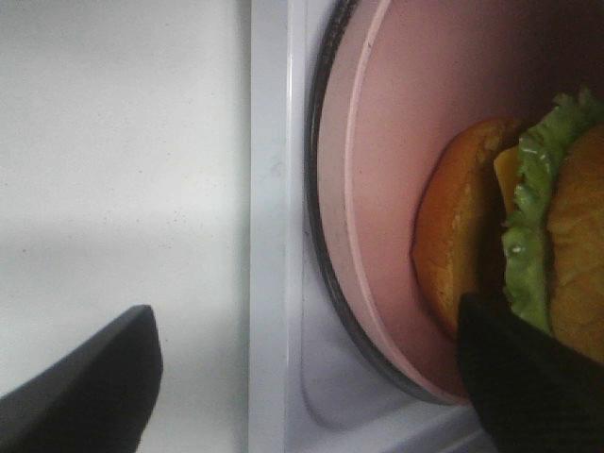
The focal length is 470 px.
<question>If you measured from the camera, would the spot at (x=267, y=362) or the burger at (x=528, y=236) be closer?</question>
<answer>Looks like the burger at (x=528, y=236).</answer>
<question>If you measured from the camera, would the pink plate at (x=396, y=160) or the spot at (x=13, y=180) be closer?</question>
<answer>Looks like the spot at (x=13, y=180).</answer>
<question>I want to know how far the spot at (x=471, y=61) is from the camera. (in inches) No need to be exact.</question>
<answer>I'd say 8 inches.</answer>
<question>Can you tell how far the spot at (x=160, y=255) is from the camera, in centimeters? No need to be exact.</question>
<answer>19 centimeters.</answer>
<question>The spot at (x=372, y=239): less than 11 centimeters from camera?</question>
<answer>nope</answer>
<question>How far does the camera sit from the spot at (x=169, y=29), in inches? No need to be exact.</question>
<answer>7 inches or so.</answer>
